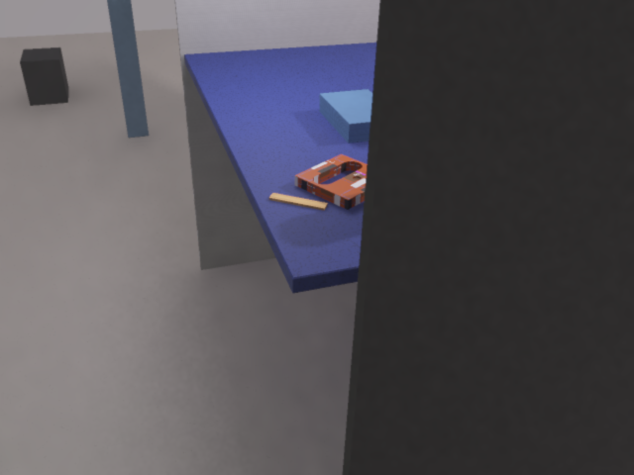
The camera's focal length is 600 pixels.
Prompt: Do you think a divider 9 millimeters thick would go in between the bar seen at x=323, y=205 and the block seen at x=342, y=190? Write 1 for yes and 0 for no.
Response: 1

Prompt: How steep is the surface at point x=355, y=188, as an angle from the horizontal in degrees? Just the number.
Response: 1

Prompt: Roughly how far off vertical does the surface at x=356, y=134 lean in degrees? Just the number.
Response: 0

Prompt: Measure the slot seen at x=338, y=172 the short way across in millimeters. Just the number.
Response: 41

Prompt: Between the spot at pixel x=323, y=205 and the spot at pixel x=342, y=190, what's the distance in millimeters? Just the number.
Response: 46

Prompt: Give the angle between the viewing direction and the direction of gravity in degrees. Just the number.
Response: 57

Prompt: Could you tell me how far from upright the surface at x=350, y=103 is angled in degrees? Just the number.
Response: 90

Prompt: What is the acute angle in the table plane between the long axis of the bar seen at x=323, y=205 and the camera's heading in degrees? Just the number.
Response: 72

